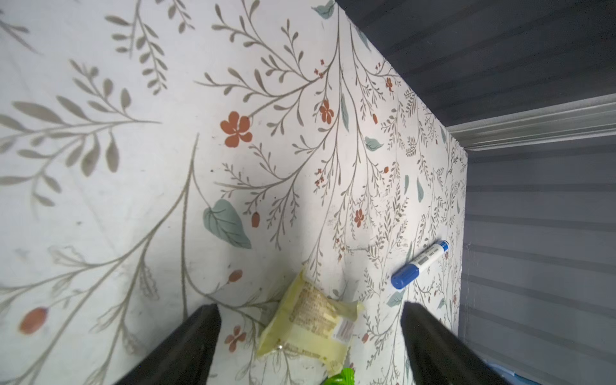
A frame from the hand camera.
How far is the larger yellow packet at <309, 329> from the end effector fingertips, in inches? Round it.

~2 in

